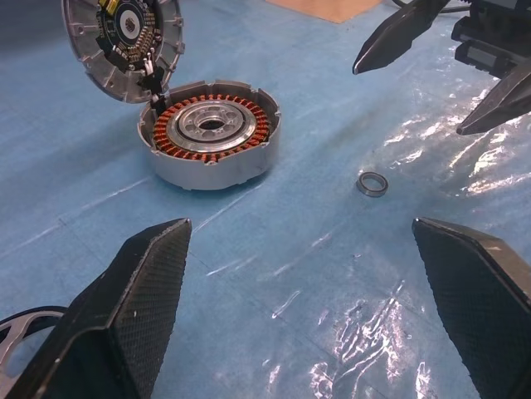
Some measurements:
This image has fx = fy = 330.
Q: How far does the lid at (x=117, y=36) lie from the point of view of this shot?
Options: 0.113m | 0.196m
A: 0.196m
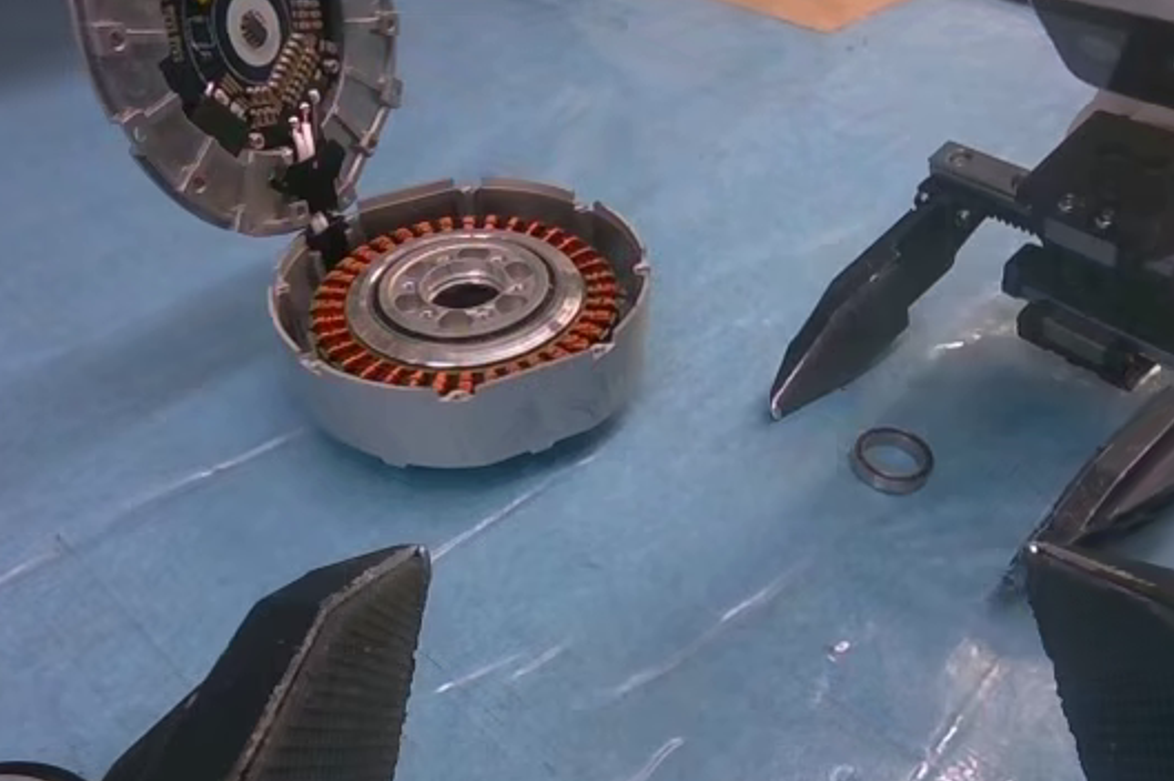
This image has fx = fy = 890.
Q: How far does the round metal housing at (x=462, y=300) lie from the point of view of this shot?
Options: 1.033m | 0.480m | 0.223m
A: 0.223m
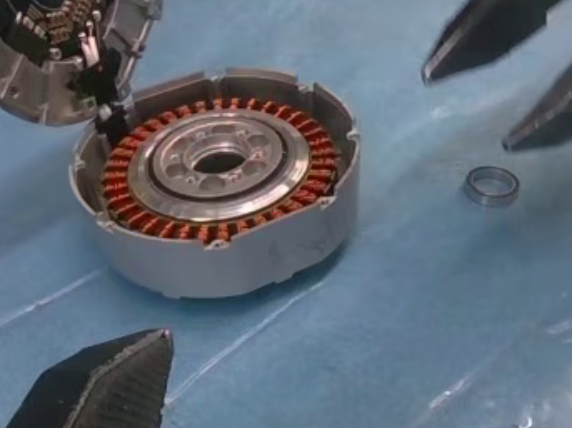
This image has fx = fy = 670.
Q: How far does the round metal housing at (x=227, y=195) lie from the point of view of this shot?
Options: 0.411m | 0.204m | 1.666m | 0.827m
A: 0.204m
